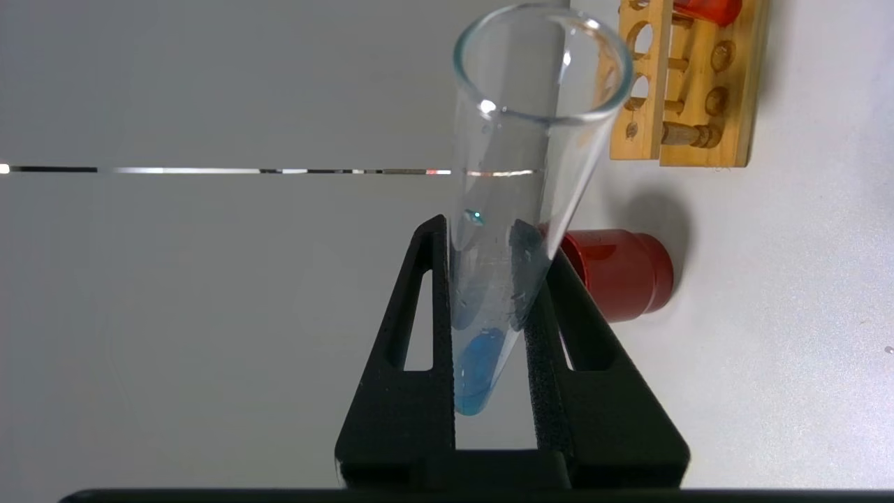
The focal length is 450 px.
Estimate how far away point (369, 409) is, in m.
0.075
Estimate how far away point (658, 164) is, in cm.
37.2
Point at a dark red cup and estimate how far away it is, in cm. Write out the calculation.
Position in the image: (619, 259)
Edge pixels: (601, 230), (652, 311)
Apparent size = sqrt((652 - 601)^2 + (311 - 230)^2) = 96 px
True size: about 7.8 cm
Depth = focal length * true size / apparent size = 450 * 7.8 / 96 = 36.6 cm
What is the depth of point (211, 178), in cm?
39.4
